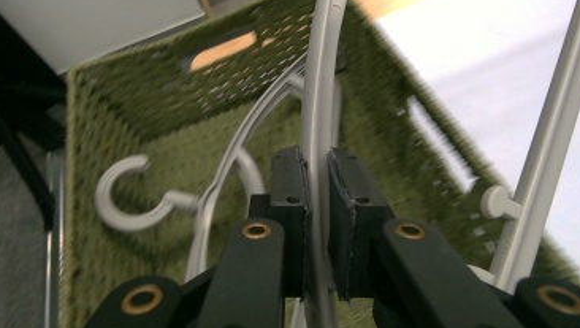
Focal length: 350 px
[request] Camera distance of pixel (121, 16)?
[1] 791 mm
[2] 1243 mm
[reply] [2] 1243 mm
[request] How far is the basket at (140, 102) from me, looking through this camera?
[1] 158 mm
[2] 348 mm
[3] 235 mm
[reply] [2] 348 mm
[request] Kindly provide the distance between pixel (322, 306) and the basket at (140, 102).
[1] 325 mm
[2] 157 mm
[3] 76 mm
[reply] [1] 325 mm
[request] Determine whether pixel (347, 121) or pixel (35, 19) is closer to the camera.
[1] pixel (347, 121)
[2] pixel (35, 19)
[reply] [1] pixel (347, 121)
[request] Depth to pixel (368, 325), please.
[1] 264 mm
[2] 501 mm
[reply] [1] 264 mm
